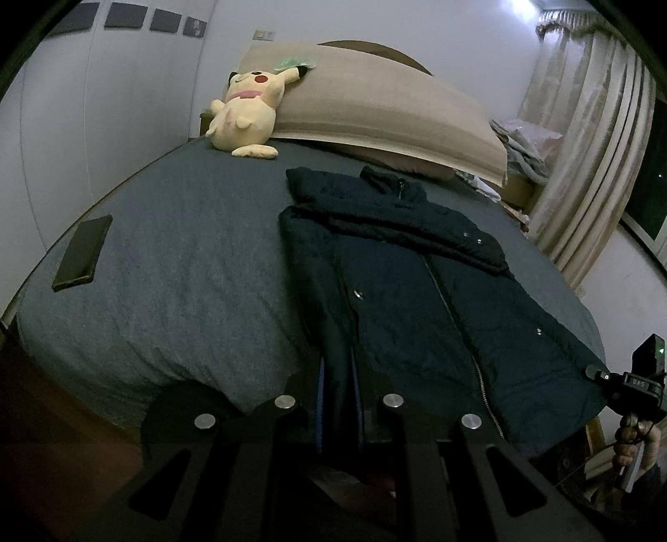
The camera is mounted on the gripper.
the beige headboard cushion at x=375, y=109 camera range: 721 mm
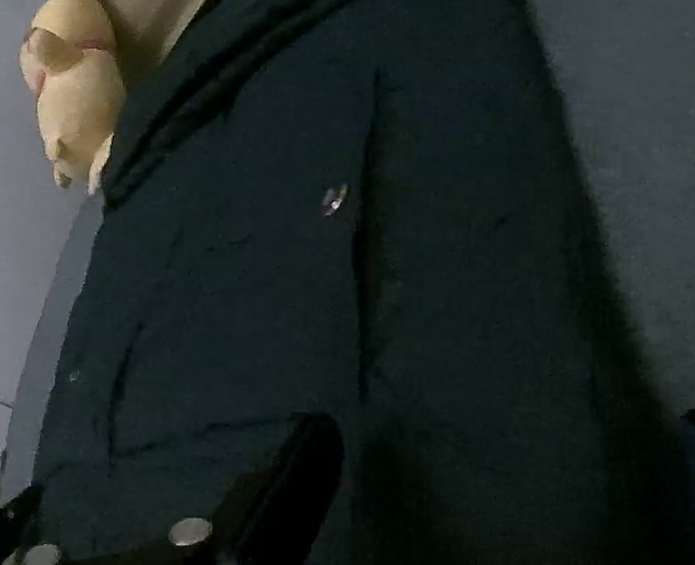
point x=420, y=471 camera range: 130 mm
